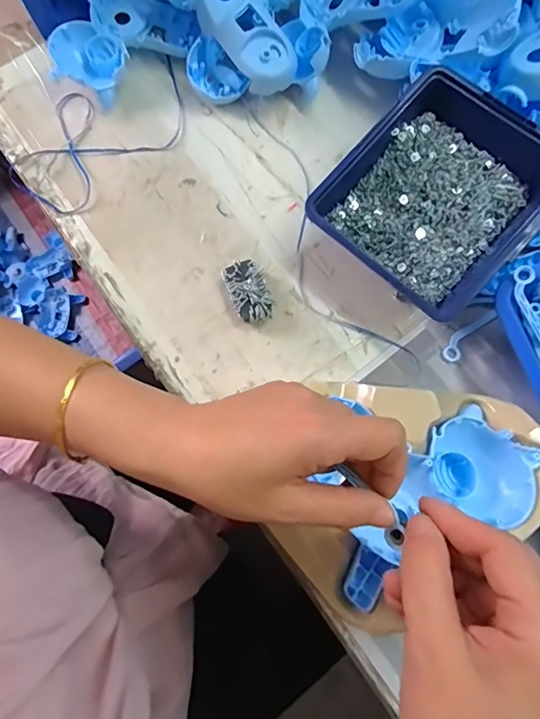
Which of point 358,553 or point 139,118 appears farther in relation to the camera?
point 139,118

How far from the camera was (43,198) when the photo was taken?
1.326 ft

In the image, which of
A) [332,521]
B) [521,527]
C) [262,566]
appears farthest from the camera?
[262,566]

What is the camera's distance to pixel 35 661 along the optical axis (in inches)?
7.92

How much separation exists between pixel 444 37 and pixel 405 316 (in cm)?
25.2

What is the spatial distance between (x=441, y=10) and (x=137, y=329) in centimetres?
38.6

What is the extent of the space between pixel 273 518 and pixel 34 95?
0.468 m

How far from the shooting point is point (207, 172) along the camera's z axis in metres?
0.415

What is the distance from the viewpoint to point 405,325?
38.6 cm

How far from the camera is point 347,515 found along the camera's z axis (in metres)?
0.240

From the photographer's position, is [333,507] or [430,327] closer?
[333,507]

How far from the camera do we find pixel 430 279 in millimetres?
362

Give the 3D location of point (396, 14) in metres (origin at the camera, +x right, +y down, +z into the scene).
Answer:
(0.115, -0.316, 0.385)

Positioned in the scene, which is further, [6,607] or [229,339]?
[229,339]

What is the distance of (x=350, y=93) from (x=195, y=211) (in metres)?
0.196

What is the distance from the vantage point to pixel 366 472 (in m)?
0.255

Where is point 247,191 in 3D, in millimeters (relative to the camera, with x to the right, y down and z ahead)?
(-21, -159, 410)

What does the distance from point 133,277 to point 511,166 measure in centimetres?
33.4

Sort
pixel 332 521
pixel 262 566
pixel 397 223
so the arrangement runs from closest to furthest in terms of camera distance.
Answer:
pixel 332 521, pixel 397 223, pixel 262 566

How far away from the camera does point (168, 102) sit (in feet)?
1.407

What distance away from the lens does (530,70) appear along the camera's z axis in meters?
0.355

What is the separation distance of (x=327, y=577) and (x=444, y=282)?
232 mm

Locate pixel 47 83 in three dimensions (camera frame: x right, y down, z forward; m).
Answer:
(-0.226, -0.281, 0.424)
